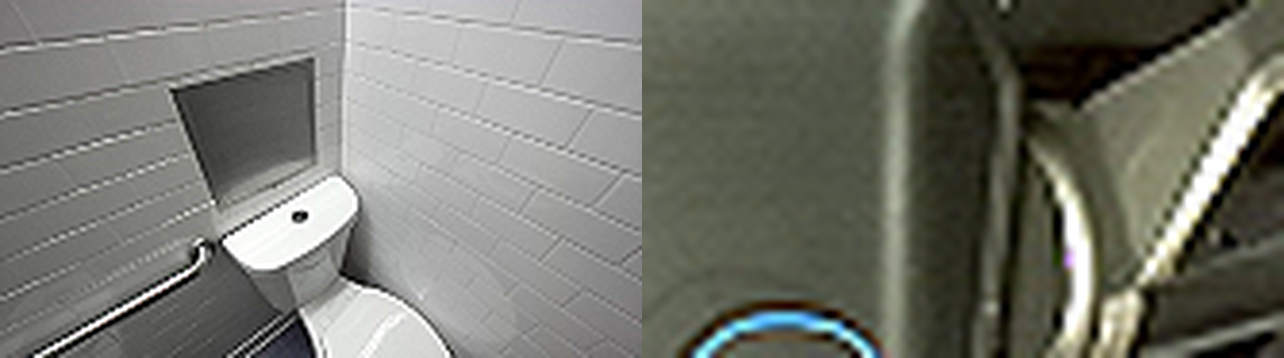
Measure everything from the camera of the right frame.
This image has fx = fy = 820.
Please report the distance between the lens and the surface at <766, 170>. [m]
0.346 m

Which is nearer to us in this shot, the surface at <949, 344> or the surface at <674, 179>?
The surface at <674, 179>

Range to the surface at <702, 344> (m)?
0.351 m

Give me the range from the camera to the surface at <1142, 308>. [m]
0.332 m

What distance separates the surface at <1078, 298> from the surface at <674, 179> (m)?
0.161 m

